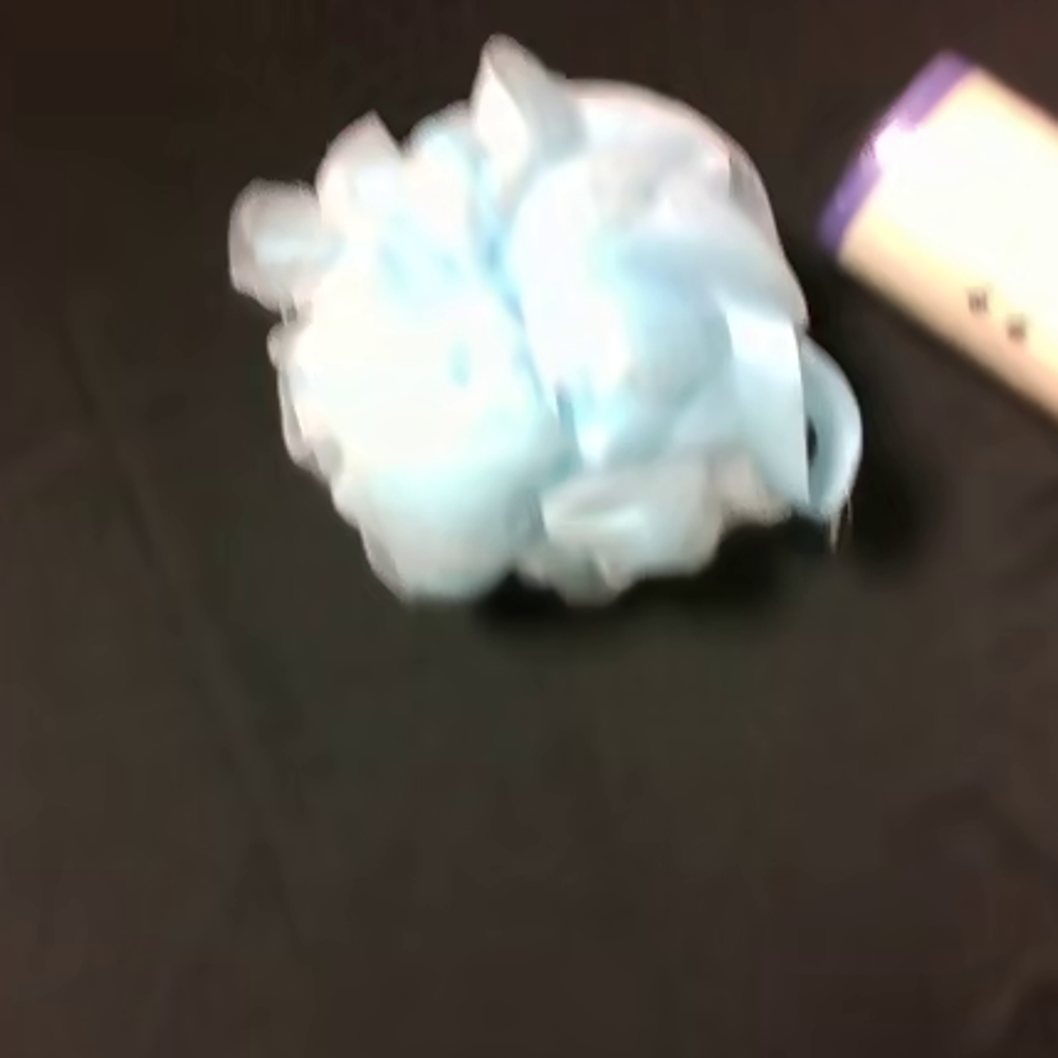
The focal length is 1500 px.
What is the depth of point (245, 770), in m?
0.438
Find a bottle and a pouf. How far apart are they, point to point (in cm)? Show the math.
Bottle: pixel (1051, 255), depth: about 40.1 cm
Pouf: pixel (542, 367), depth: about 36.4 cm
Gap in the image plane: about 14.0 cm
Depth gap = 40.1 - 36.4 = 3.7 cm
Distance = sqrt(gap in the image plane^2 + depth gap^2) = sqrt(14.0^2 + 3.7^2) = 14.5 cm
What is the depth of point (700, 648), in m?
0.439
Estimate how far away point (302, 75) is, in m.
0.484
